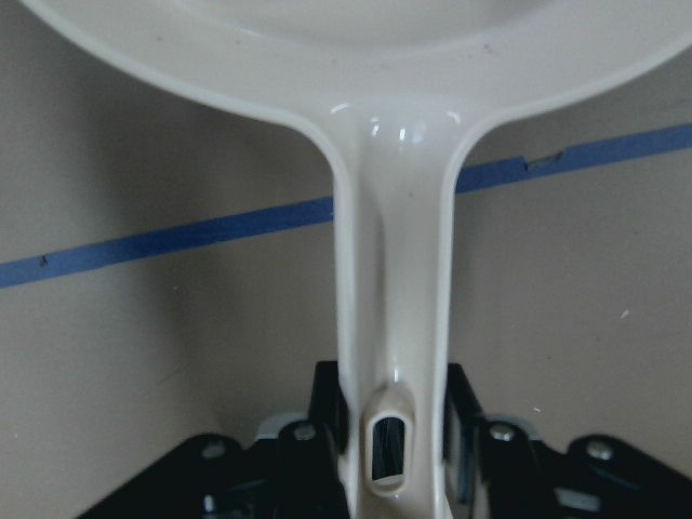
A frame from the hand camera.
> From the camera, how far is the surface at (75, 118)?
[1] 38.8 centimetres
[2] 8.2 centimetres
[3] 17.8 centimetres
[3] 17.8 centimetres
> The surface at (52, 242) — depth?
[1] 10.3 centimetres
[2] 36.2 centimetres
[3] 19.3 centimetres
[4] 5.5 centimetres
[3] 19.3 centimetres
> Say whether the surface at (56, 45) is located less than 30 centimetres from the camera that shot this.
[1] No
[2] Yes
[2] Yes
